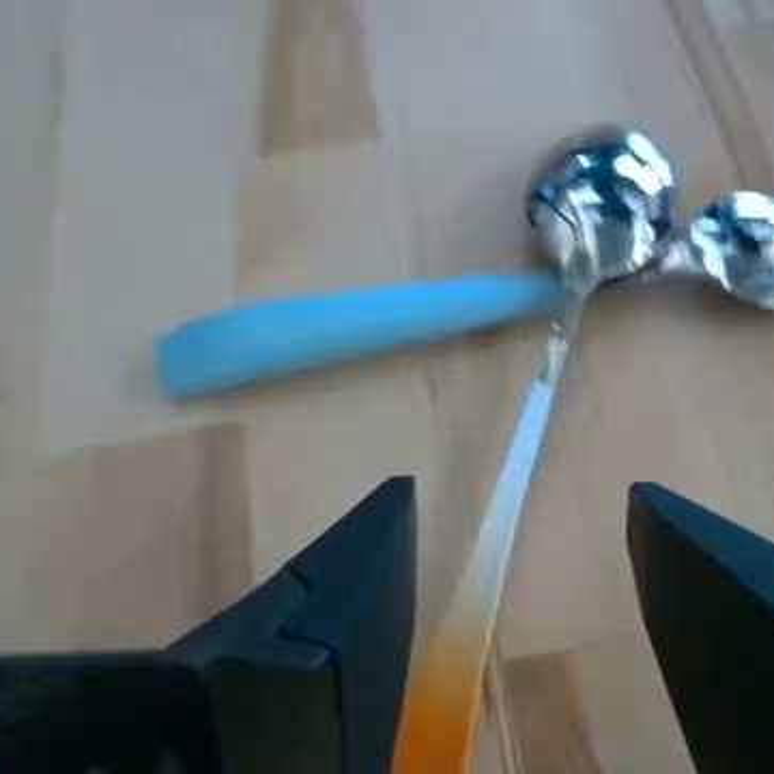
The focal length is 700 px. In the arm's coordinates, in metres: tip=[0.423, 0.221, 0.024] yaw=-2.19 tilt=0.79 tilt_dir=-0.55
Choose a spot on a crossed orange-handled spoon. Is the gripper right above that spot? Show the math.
Crossed orange-handled spoon: at (514, 465)
Spot straight below the gripper: (539, 544)
Error right in the image ≈ -0.004 m
Error up in the image ≈ 0.016 m
Image right, in the arm's axes = (cos(yaw), sin(yaw)) = (cos(-2.19), sin(-2.19)) = (-0.580, -0.814)
Image up, in the arm's axes = (-sin(yaw), cos(yaw)) = (0.814, -0.580)
Move = error right × image right + error up × image up = -0.004 × (-0.580, -0.814) + 0.016 × (0.814, -0.580) = (0.015, -0.006) m
Target = tip + move = (0.423, 0.221) + (0.015, -0.006) = (0.438, 0.215) m
Distance to move = √(0.015² + (-0.006)²) = 0.016 m
Lined up (within 0.02 m)? 0.016 < 0.02, so yes
